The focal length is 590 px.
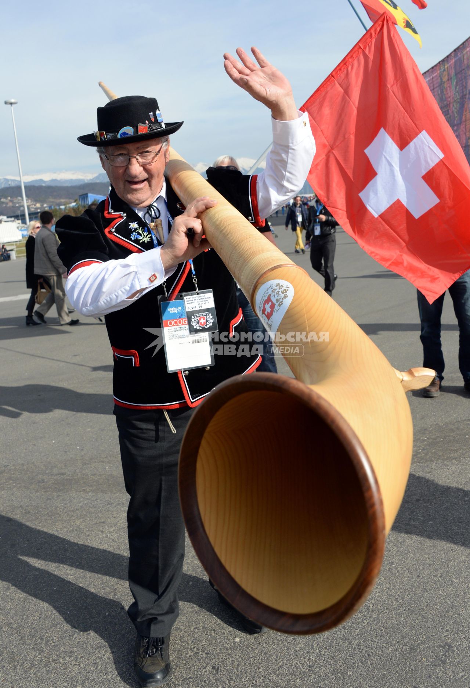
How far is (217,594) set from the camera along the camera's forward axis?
2.78 meters

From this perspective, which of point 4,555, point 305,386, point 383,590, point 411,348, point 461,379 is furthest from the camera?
point 411,348

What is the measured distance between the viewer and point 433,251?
354cm

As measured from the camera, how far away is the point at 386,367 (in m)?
1.28

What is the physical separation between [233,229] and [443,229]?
86.4 inches

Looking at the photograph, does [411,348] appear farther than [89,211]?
Yes

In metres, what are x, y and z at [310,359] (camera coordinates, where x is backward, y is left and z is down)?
(-1.36, -0.17, 0.03)

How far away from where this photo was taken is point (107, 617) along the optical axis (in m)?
2.69

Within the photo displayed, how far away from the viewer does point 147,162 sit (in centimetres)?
214

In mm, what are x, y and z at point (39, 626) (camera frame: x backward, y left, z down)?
(-2658, 873, 1262)

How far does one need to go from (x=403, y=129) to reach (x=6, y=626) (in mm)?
3434

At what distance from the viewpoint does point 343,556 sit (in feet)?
4.14

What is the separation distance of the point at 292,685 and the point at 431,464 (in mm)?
2012

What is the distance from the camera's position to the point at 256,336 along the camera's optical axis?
4414 millimetres

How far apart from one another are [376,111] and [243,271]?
2542 millimetres

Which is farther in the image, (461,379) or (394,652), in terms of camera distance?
(461,379)

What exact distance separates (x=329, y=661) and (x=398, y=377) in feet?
4.95

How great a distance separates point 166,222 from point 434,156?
2.01 metres

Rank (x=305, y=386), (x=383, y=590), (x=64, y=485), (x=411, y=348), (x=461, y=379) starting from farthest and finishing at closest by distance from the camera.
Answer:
1. (x=411, y=348)
2. (x=461, y=379)
3. (x=64, y=485)
4. (x=383, y=590)
5. (x=305, y=386)

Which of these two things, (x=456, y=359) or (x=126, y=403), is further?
(x=456, y=359)

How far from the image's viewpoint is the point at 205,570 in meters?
1.41

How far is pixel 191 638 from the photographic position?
2527 mm

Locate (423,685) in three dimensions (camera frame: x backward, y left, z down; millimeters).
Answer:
(-2133, -678, 1224)
